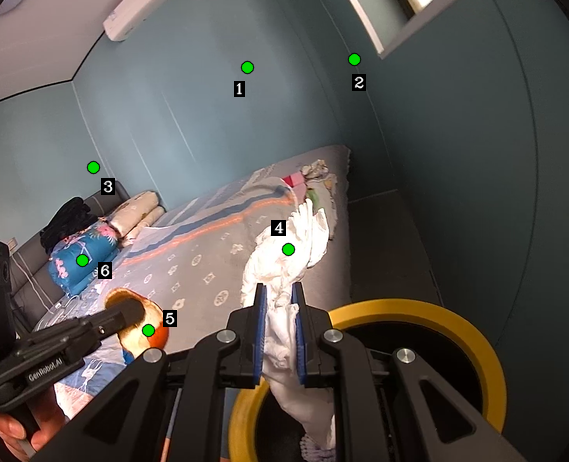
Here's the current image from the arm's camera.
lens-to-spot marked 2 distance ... 121 cm
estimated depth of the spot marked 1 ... 140 cm
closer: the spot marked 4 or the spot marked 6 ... the spot marked 4
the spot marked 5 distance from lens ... 13 cm
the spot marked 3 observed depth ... 203 cm
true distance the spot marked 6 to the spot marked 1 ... 180 cm
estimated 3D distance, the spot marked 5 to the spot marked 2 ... 169 cm
